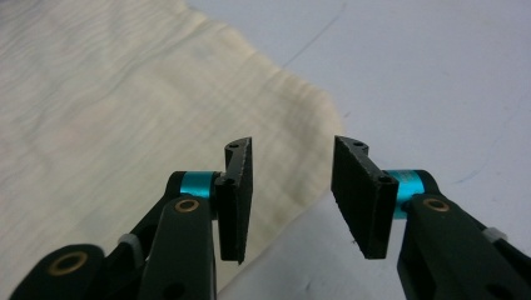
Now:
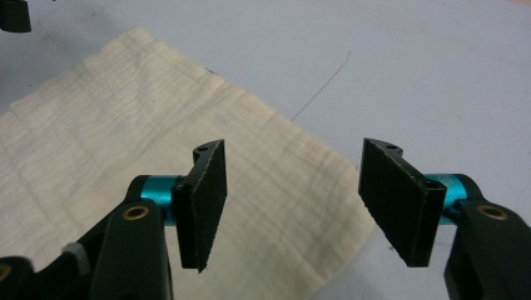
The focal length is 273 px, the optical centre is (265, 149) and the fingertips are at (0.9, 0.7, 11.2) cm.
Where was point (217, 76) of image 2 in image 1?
[199, 13]
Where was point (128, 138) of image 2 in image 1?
[100, 70]
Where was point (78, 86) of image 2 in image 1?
[39, 11]
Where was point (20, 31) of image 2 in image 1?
out of view
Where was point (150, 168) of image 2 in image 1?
[126, 101]
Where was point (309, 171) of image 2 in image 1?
[287, 105]
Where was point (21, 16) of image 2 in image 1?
out of view
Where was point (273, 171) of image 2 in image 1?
[252, 108]
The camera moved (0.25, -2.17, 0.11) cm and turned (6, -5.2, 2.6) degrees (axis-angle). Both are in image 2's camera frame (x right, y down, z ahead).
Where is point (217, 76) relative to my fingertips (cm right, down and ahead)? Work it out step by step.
Same point in image 1: (199, 13)
Lens distortion: small
Without the rotation = (199, 13) rotated by (-6, 5.2, -2.6) degrees = (222, 51)
Disparity in y = 51 − 76 = -25 px
Pixels from centre = 51 − 149 = -98 px
Depth = (focal length × move down − pixels from centre × move ahead) / disparity = (273 × (-2.17) − (-98) × 0.11) / (-25) = (-592.41 − (-10.78)) / (-25) = -581.63 / (-25) = 23.3 cm
Right of the camera = (x − centre x) × depth / focal length = (217 − 265) × 23.3 / 273 = -4.1 cm
Down from the camera = (y − centre y) × depth / focal length = (76 − 149) × 23.3 / 273 = -6.2 cm
From the fingertips = (right, down, depth) − fingertips = (-4.1, -6.2, 23.3) − (0.9, 0.7, 11.2) = (-5.0, -6.9, 12.1) cm
Between the fingers? no
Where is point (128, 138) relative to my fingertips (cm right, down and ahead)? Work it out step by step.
Same point in image 1: (100, 70)
Lens distortion: small
Without the rotation = (100, 70) rotated by (-6, 5.2, -2.6) degrees = (133, 110)
Disparity in y = 110 − 138 = -28 px
Pixels from centre = 110 − 149 = -39 px
Depth = (focal length × move down − pixels from centre × move ahead) / disparity = (273 × (-2.17) − (-39) × 0.11) / (-28) = (-592.41 − (-4.29)) / (-28) = -588.12 / (-28) = 21.0 cm
Right of the camera = (x − centre x) × depth / focal length = (128 − 265) × 21.0 / 273 = -10.5 cm
Down from the camera = (y − centre y) × depth / focal length = (138 − 149) × 21.0 / 273 = -0.8 cm
From the fingertips = (right, down, depth) − fingertips = (-10.5, -0.8, 21.0) − (0.9, 0.7, 11.2) = (-11.4, -1.5, 9.8) cm
Between the fingers? no
